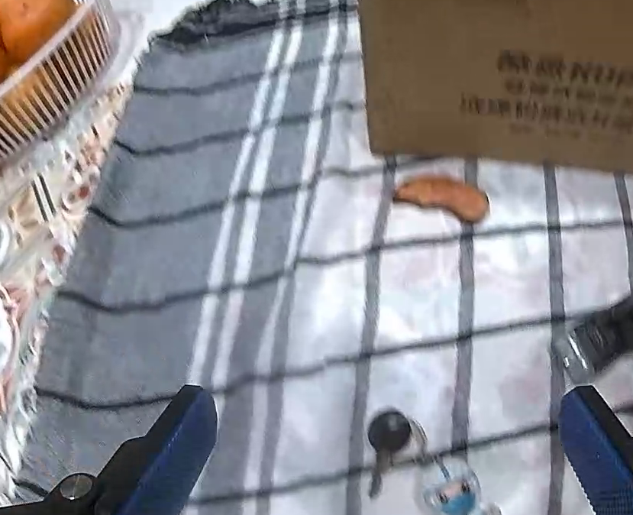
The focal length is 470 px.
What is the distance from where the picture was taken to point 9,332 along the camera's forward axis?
28.1 centimetres

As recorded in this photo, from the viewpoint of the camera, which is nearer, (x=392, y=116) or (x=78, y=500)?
(x=78, y=500)

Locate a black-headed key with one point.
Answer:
(389, 432)

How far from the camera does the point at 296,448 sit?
21.9 cm

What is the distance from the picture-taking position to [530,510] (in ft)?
0.607

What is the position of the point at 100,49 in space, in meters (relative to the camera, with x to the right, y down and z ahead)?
(-0.207, -0.190, 0.374)

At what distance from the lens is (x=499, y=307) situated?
235 millimetres

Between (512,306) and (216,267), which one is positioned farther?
(216,267)

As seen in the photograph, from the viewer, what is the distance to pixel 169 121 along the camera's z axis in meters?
0.334

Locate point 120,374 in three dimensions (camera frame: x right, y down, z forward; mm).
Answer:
(-116, 67, 251)

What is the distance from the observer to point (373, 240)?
262mm

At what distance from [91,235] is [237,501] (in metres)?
0.187

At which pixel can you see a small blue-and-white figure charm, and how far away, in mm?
(458,501), 174 mm

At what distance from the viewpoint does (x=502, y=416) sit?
0.209 metres

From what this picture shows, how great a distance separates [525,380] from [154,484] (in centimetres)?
19.3

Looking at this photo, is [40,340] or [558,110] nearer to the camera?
[558,110]

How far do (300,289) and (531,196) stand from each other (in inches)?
5.85

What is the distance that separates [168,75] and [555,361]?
352 mm

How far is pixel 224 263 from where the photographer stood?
0.272m
